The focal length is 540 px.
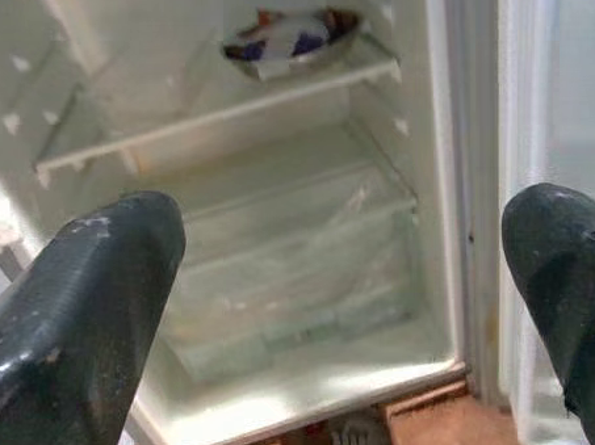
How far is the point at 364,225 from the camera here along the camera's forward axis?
0.67m

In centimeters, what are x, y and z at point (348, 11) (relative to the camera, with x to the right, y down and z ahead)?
(5.9, -24.6, 60.9)

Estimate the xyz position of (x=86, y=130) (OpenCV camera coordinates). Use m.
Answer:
(-0.229, -0.100, 0.582)

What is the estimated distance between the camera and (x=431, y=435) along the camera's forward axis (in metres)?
0.72

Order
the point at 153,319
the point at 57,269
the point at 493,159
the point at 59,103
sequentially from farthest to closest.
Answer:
the point at 59,103 → the point at 493,159 → the point at 153,319 → the point at 57,269

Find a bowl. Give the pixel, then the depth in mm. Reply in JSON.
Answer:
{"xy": [288, 40], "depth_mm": 572}

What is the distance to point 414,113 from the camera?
1.807 feet

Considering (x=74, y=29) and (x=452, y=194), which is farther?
(x=74, y=29)

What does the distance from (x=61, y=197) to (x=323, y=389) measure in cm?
42.2

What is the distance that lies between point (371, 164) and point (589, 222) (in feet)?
2.29

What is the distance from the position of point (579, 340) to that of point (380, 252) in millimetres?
633

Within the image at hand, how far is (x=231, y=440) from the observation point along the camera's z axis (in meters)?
0.73

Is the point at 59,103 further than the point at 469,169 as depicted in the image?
Yes

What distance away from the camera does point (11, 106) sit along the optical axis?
0.52 m

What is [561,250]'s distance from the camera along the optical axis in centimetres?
8.1

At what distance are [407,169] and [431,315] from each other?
0.24 m

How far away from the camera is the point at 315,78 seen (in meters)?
0.55

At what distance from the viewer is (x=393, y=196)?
67.8 centimetres
